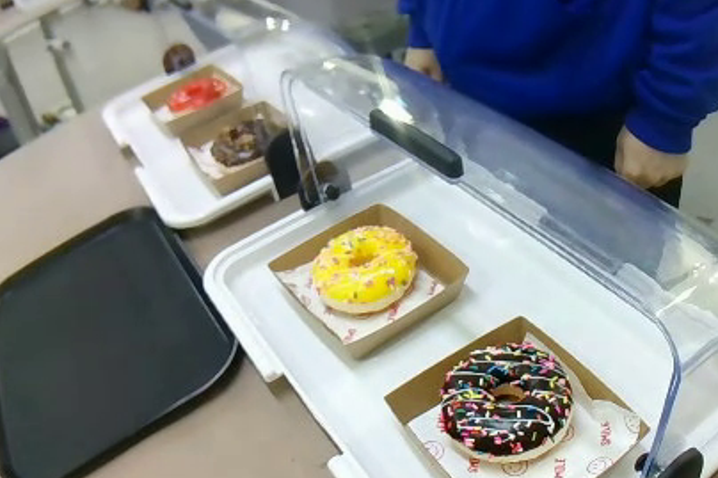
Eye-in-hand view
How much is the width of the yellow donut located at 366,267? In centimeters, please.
About 9.0cm, judging by the image.
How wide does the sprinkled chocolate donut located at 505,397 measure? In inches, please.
Looks like 3.5in.
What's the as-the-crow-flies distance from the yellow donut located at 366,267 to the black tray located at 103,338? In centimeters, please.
It's about 28.2cm.
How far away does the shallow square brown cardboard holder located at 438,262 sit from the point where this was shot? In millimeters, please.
I'd say 563mm.
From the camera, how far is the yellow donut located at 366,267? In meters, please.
Maybe 0.555m.
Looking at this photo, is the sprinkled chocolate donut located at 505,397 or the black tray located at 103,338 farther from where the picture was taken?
The black tray is the more distant one.
